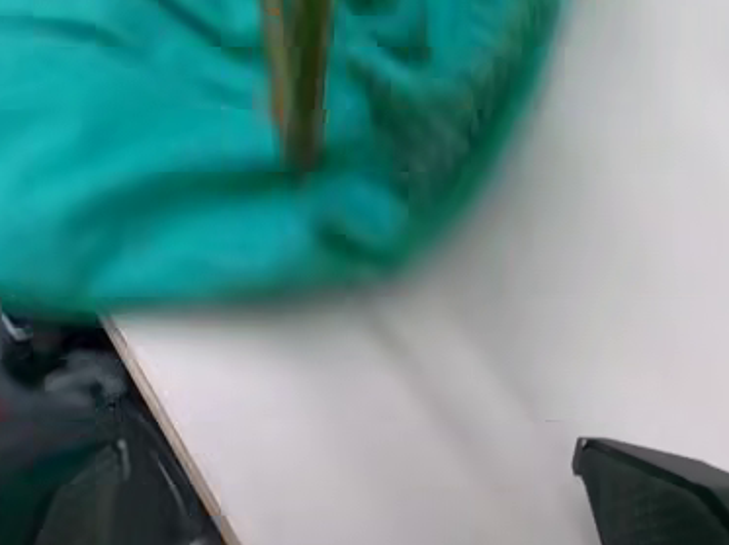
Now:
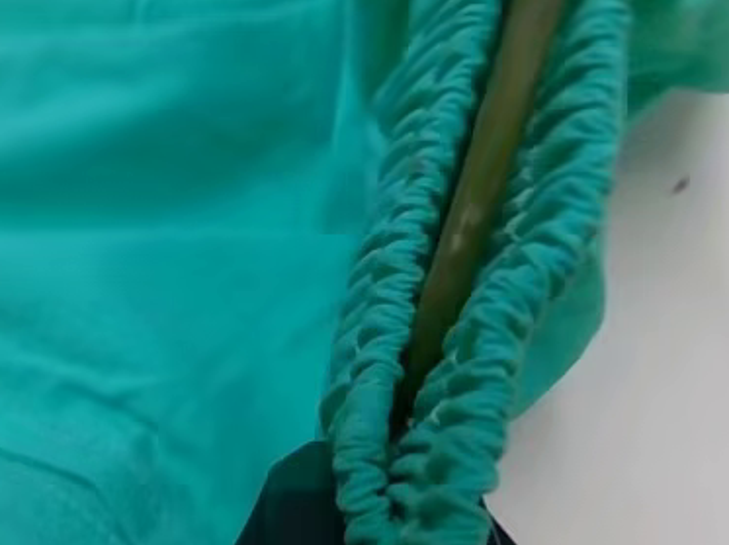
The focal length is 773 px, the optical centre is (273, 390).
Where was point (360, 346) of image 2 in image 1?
moved
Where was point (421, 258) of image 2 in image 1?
moved
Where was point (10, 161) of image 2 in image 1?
out of view
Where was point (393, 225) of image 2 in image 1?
moved
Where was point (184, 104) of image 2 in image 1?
out of view
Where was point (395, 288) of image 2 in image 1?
moved
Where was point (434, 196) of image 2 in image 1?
moved
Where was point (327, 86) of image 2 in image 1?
out of view
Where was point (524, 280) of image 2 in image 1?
moved
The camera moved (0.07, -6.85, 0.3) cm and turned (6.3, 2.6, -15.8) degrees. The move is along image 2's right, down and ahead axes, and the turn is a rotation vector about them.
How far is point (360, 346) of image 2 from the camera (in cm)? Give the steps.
Same point in image 1: it moved, so can't triangulate
Depth by eye ≈ 7.5 cm
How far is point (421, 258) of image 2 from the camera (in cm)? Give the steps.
Same point in image 1: it moved, so can't triangulate
Depth by eye ≈ 7.5 cm
